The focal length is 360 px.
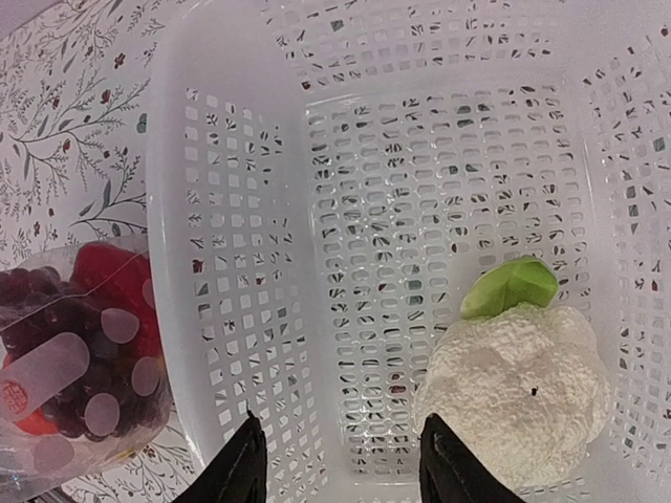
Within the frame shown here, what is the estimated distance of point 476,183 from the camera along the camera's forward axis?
0.682 feet

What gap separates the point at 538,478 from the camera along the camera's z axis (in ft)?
0.447

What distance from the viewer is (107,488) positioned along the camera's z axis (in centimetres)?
29.8

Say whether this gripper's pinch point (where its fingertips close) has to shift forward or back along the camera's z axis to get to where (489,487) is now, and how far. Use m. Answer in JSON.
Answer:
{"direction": "back", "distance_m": 0.038}

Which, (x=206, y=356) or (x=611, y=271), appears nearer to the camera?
(x=206, y=356)

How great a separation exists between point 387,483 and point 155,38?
429 millimetres

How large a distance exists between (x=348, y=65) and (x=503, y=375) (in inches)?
8.41

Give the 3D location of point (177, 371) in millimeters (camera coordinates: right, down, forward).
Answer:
(-69, 53, 139)

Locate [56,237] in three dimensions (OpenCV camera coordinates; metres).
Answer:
(-0.301, -0.013, 0.301)

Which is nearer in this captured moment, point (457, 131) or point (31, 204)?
point (457, 131)

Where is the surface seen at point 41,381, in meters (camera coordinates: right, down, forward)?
(-0.155, 0.069, 0.134)

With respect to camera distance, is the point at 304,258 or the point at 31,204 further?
the point at 31,204

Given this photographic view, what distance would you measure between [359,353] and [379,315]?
29 millimetres

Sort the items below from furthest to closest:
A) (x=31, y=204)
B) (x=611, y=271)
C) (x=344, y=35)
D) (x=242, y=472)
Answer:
1. (x=31, y=204)
2. (x=344, y=35)
3. (x=611, y=271)
4. (x=242, y=472)

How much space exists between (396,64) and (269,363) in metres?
0.206

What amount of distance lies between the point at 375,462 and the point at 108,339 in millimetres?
197

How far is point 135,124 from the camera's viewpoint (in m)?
0.271

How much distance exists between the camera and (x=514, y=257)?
20.1 cm

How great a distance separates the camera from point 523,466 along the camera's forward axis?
5.17 inches

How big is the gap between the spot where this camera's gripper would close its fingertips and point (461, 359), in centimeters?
9.1

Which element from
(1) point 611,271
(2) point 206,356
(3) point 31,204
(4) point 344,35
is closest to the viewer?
(2) point 206,356

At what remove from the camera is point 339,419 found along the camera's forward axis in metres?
0.230

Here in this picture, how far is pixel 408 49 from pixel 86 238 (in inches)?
12.80

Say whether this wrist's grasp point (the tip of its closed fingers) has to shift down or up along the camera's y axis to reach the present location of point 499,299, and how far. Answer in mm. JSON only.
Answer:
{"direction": "up", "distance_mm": 27}

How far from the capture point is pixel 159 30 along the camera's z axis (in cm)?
26.7

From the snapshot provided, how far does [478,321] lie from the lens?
17.1cm

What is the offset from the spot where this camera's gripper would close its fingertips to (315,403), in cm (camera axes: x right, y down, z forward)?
(-1.6, 4.8, 12.6)
